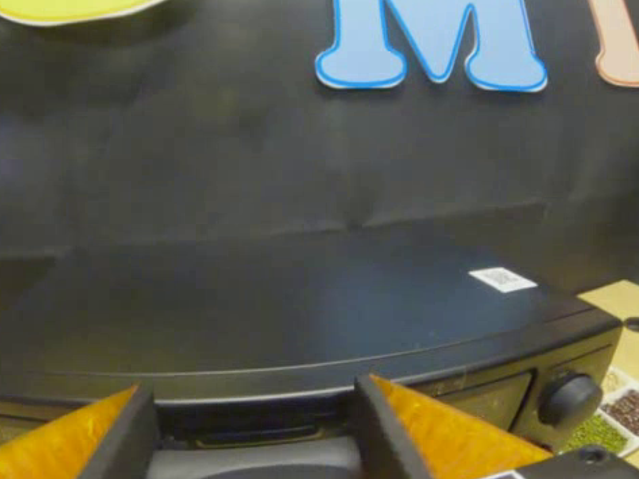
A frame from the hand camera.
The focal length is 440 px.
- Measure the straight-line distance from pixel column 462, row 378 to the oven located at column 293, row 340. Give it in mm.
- 80 mm
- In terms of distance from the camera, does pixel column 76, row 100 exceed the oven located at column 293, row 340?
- yes
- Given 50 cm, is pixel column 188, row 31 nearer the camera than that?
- yes
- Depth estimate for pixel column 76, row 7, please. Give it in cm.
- 34.9 cm
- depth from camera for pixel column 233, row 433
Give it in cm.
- 15.3 cm
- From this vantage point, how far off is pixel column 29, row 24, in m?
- 0.339 m
